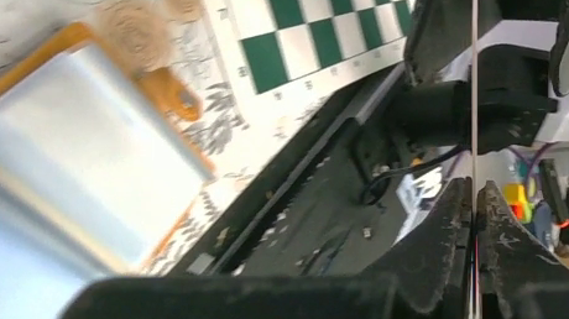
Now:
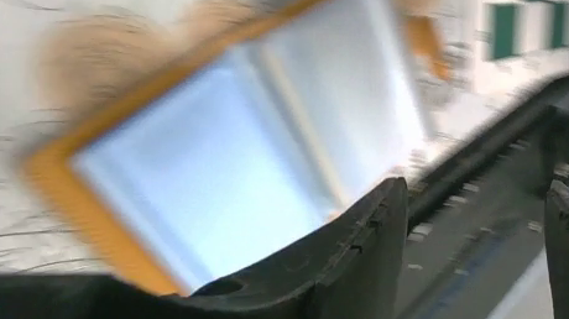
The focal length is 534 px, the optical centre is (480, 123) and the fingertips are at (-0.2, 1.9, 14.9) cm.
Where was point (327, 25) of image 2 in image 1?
[34, 103]
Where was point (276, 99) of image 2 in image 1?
out of view
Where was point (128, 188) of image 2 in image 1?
out of view
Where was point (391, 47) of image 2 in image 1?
[128, 107]
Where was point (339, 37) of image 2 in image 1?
[55, 112]
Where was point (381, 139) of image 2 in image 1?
[149, 198]
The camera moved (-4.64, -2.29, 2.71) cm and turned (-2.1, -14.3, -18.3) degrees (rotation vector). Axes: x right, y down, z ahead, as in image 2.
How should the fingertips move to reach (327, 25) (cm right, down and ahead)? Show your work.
Match in image 1: (34, 103)
Lens distortion: small
Without the rotation = (34, 103) rotated by (2.1, 14.3, 18.3) degrees = (247, -12)
Disparity in x = 247 − 327 = -80 px
Pixels from centre = 247 − 480 = -233 px
Depth = (focal length × move right − pixels from centre × move ahead) ÷ disparity = (534 × (-4.64) − (-233) × 2.71) ÷ (-80) = (-2477.76 − (-631.43)) ÷ (-80) = -1846.33 ÷ (-80) = 23.1 cm
Right of the camera = (x − centre x) × depth ÷ focal length = (327 − 480) × 23.1 ÷ 534 = -6.6 cm
Down from the camera = (y − centre y) × depth ÷ focal length = (25 − 123) × 23.1 ÷ 534 = -4.2 cm
Offset = (right, down, depth) − fingertips = (-6.6, -4.2, 23.1) − (-0.2, 1.9, 14.9) = (-6.4, -6.1, 8.2) cm
Would closing now pinch that exact spot? no
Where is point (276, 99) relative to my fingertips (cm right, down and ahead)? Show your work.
Match in image 1: out of view, so can't triangulate
Depth ≈ 21.4 cm
Right of the camera = (x − centre x) × depth ÷ focal length = (276 − 480) × 21.4 ÷ 534 = -8.2 cm
Down from the camera = (y − centre y) × depth ÷ focal length = (99 − 123) × 21.4 ÷ 534 = -1.0 cm
Offset = (right, down, depth) − fingertips = (-8.2, -1.0, 21.4) − (-0.2, 1.9, 14.9) = (-8.0, -2.9, 6.5) cm
Would closing now pinch that exact spot? no
